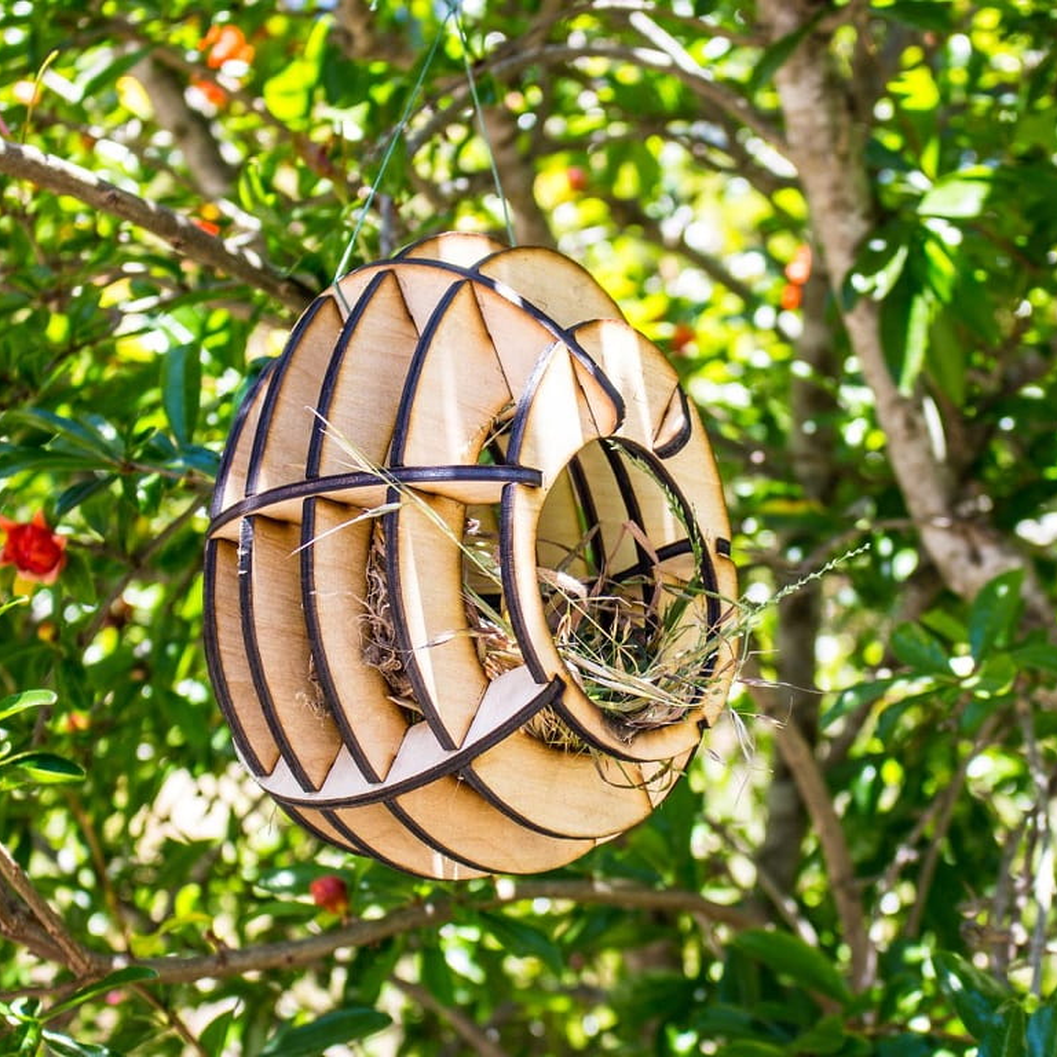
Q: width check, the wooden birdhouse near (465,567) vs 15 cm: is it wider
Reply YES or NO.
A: YES
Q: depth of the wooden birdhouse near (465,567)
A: around 67.8 cm
